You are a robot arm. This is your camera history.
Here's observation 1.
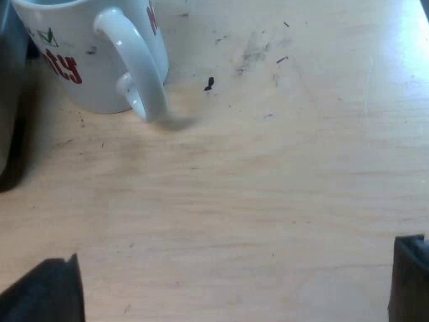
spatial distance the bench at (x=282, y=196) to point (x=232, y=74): 11.0 centimetres.
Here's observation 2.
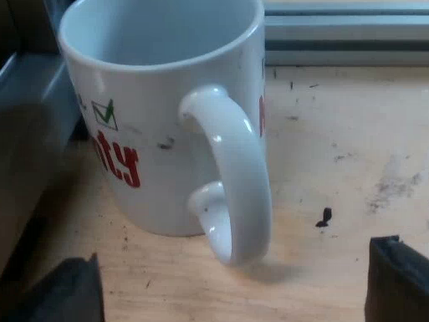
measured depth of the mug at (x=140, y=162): 20.9 centimetres.
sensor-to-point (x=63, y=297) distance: 9.2 centimetres.
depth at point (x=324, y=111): 30.2 centimetres.
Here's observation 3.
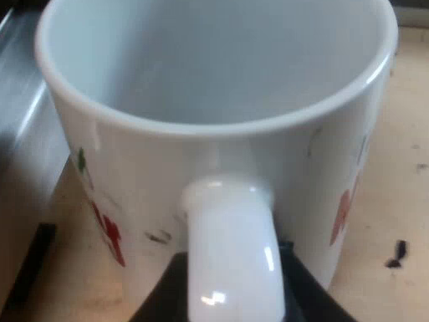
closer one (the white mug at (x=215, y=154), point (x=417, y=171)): The white mug at (x=215, y=154).
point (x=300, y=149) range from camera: 10.8 centimetres.
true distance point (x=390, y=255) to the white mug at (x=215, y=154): 12.4 centimetres.
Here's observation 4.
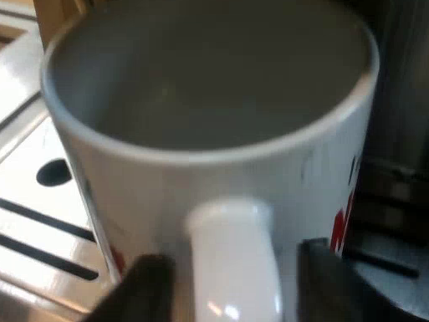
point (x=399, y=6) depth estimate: 18.3 centimetres.
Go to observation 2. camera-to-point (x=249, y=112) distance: 20.8 centimetres.
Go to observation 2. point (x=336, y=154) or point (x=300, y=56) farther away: Point (x=300, y=56).
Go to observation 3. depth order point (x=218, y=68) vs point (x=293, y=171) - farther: Point (x=218, y=68).
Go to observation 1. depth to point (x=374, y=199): 30.1 centimetres.
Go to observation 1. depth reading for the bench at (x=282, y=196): 31.0 centimetres.
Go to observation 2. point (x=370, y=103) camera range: 30.4 centimetres.
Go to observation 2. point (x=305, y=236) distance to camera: 23.5 centimetres.
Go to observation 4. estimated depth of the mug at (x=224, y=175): 9.7 centimetres.
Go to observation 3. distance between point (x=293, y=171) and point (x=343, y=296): 9.7 centimetres.
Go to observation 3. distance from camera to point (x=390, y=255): 19.7 centimetres.
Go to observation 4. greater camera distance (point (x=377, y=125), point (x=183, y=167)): Point (x=377, y=125).
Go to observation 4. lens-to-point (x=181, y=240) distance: 10.7 centimetres.
